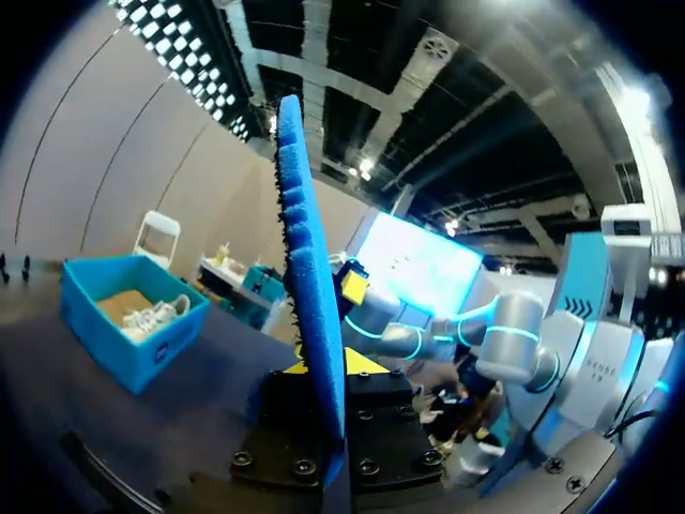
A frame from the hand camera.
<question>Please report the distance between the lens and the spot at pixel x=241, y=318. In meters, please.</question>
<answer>It's about 1.695 m away.</answer>
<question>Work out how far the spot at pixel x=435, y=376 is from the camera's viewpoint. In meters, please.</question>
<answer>1.695 m, roughly.</answer>
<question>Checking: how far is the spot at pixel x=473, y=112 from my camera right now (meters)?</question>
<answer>Looks like 3.014 m.</answer>
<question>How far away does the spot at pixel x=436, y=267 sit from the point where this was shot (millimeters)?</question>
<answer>That's 1791 mm.</answer>
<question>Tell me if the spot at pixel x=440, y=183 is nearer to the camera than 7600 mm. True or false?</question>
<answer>True</answer>
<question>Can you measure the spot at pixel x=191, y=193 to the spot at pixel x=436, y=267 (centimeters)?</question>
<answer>My estimate is 256.6 cm.</answer>
